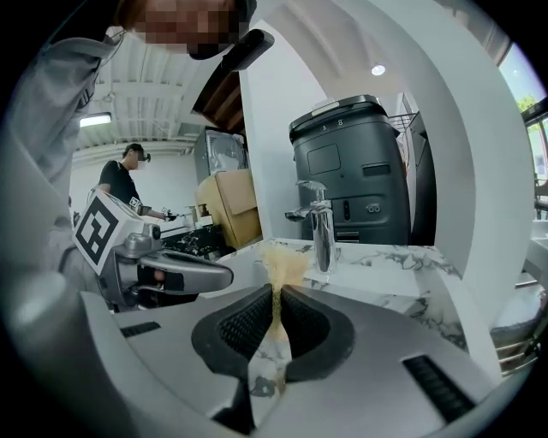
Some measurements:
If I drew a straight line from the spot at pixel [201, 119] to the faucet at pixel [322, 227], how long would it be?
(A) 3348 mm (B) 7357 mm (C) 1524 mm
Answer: A
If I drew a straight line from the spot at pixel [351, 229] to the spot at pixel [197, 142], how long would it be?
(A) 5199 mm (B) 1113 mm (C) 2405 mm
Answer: C
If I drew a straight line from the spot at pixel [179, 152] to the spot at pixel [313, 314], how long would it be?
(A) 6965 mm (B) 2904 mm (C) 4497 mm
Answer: C
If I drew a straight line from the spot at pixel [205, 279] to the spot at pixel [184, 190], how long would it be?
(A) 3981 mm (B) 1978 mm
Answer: A
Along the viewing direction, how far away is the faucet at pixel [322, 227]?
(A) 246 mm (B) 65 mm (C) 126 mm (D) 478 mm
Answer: A
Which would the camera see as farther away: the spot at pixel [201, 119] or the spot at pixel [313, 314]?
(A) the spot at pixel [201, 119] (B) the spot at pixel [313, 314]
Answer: A
